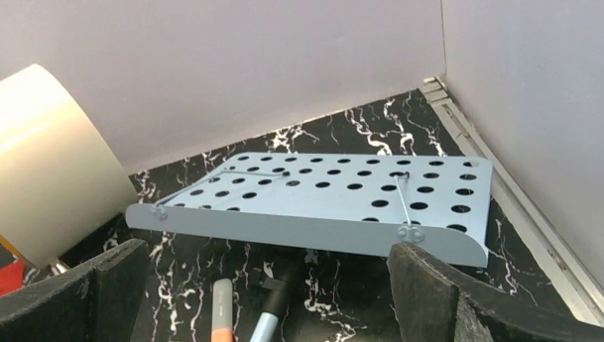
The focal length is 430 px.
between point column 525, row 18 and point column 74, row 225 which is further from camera point column 74, row 225
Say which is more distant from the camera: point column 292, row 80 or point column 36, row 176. point column 292, row 80
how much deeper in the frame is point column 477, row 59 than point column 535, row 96 5.3in
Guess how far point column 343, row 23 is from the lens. 27.4in
